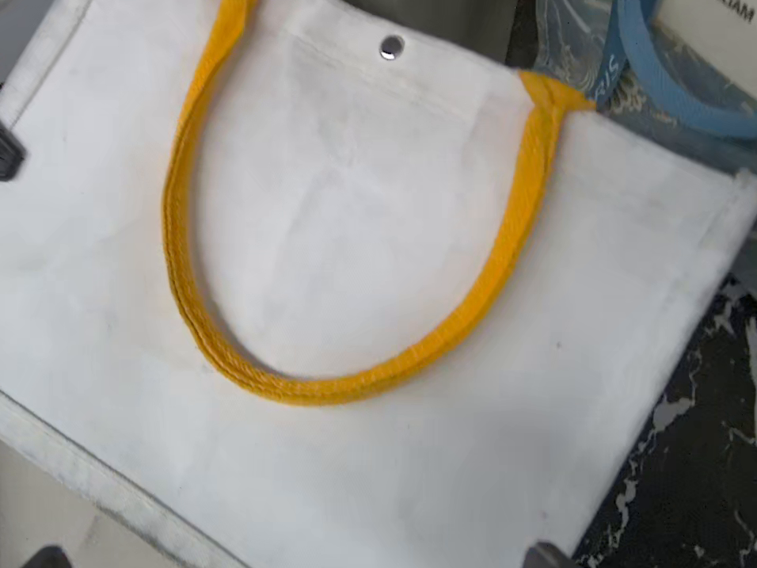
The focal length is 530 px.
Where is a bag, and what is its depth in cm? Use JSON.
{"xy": [360, 517], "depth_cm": 20.5}
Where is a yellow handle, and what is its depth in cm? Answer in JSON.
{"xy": [556, 98], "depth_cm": 21.3}
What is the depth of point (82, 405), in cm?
22.8
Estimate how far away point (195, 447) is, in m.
0.220
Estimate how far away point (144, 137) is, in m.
0.244
